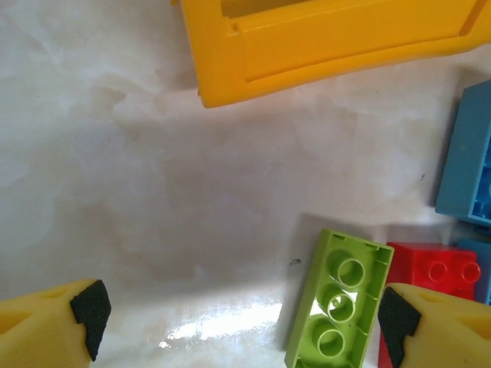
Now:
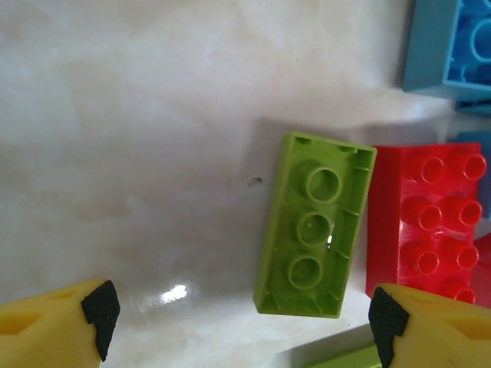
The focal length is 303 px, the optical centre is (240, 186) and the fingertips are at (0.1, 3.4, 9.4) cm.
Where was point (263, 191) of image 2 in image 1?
[301, 270]
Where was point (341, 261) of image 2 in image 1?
[361, 337]
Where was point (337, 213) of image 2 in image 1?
[360, 297]
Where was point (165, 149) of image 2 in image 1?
[229, 229]
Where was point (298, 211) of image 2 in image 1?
[328, 291]
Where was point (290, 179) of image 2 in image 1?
[325, 265]
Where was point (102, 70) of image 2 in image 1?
[191, 166]
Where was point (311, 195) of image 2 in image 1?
[341, 280]
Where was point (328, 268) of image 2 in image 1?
[349, 342]
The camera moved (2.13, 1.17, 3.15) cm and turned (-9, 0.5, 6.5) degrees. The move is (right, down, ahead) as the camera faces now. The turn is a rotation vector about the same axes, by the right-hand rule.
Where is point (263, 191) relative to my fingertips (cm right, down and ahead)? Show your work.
Same point in image 1: (301, 270)
Lens distortion: small
With the camera's turn undone = (301, 270) rotated by (9, -0.5, -6.5) degrees = (303, 214)
Shift in x = 303 - 263 = 40 px
Pixels from centre = 303 - 240 = 63 px
Depth = (focal length * move right - pixels from centre * move ahead) / shift = (303 * 2.13 - 63 * 3.15) / 40 = (645.39 - 198.45) / 40 = 446.94 / 40 = 11.2 cm
Right of the camera = (x - centre x) * depth / focal length = (263 - 240) * 11.2 / 303 = 0.9 cm
Down from the camera = (y - centre y) * depth / focal length = (191 - 186) * 11.2 / 303 = 0.2 cm
Offset = (right, down, depth) - fingertips = (0.9, 0.2, 11.2) - (0.1, 3.4, 9.4) = (0.8, -3.2, 1.8) cm
Would closing now pinch that exact spot? no
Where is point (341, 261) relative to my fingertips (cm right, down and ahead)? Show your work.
Same point in image 1: (361, 337)
Lens distortion: small
With the camera's turn undone = (361, 337) rotated by (9, -0.5, -6.5) degrees = (364, 268)
Shift in x = 364 - 341 = 23 px
Pixels from centre = 364 - 240 = 124 px
Depth = (focal length * move right - pixels from centre * move ahead) / shift = (303 * 2.13 - 124 * 3.15) / 23 = (645.39 - 390.6) / 23 = 254.79 / 23 = 11.1 cm
Right of the camera = (x - centre x) * depth / focal length = (341 - 240) * 11.1 / 303 = 3.7 cm
Down from the camera = (y - centre y) * depth / focal length = (261 - 186) * 11.1 / 303 = 2.7 cm
Offset = (right, down, depth) - fingertips = (3.7, 2.7, 11.1) - (0.1, 3.4, 9.4) = (3.6, -0.7, 1.7) cm
Would closing now pinch that exact spot? no
